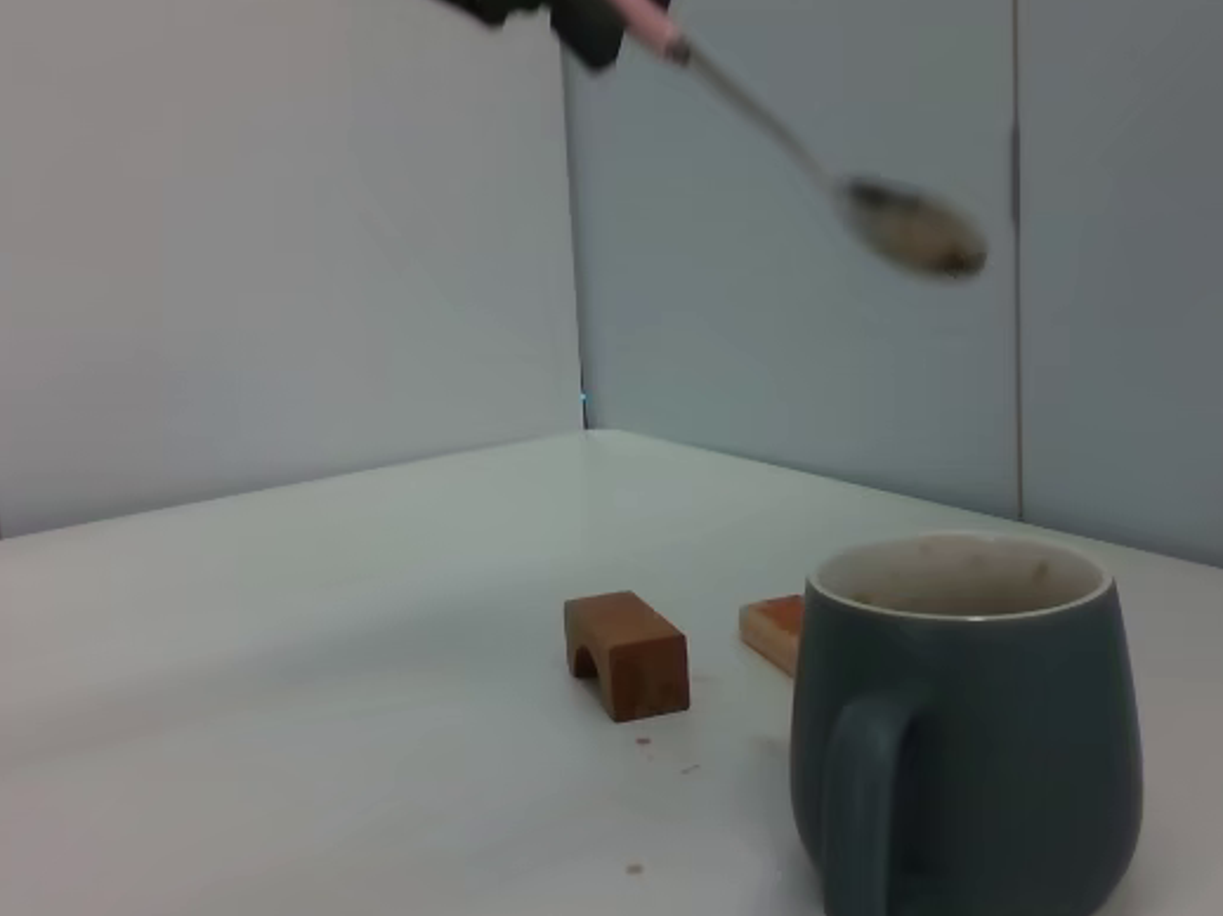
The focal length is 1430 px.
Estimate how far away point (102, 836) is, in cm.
45.5
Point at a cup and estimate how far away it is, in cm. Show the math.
Pixel: (966, 733)
Edge pixels: (792, 738), (1139, 738)
Apparent size = 1139 - 792 = 347 px
Real size ≈ 8.8 cm
Distance from the camera = focal length · real size / apparent size = 1430 · 8.8 / 347 = 36.3 cm
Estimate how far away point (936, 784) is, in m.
0.352
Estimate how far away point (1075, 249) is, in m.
0.680
